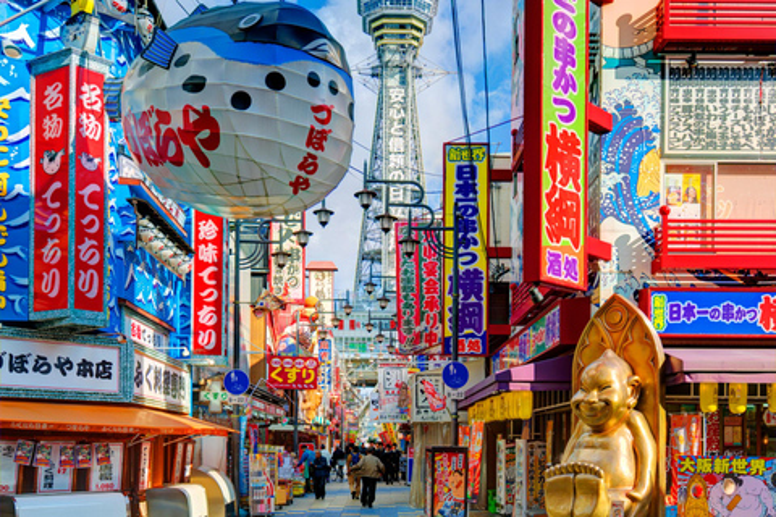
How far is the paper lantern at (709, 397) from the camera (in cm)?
1303.9
